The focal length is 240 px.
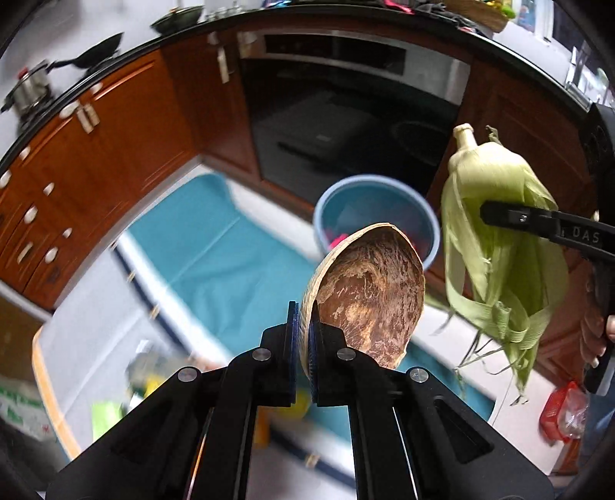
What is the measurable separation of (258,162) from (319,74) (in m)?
0.50

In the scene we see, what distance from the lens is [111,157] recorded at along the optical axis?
73.8 centimetres

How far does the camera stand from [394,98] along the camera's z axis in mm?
368

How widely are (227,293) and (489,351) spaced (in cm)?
92.1

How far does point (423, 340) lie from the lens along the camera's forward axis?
26.89 inches

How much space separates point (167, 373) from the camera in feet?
0.61

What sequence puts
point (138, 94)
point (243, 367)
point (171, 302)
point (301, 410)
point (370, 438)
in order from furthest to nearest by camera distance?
point (138, 94) → point (171, 302) → point (301, 410) → point (243, 367) → point (370, 438)

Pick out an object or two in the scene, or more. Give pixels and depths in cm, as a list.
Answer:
- bin (374, 212): 51.8 cm
- corn husk (496, 238): 13.4 cm
- dark oven (346, 116): 47.7 cm
- teal cloth (214, 253): 31.9 cm

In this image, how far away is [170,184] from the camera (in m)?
1.11

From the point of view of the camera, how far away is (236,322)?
0.874ft

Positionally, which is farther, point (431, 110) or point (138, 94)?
point (138, 94)

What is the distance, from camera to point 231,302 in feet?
0.92

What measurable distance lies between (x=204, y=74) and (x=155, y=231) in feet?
2.18

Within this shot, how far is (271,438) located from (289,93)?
2.275ft

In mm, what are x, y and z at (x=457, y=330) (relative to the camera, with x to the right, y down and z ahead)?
(564, 290, 680)

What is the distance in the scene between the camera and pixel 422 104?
1.109 feet

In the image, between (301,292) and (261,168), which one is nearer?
(301,292)

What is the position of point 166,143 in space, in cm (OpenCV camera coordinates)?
(-66.7, -53.2, 95.2)
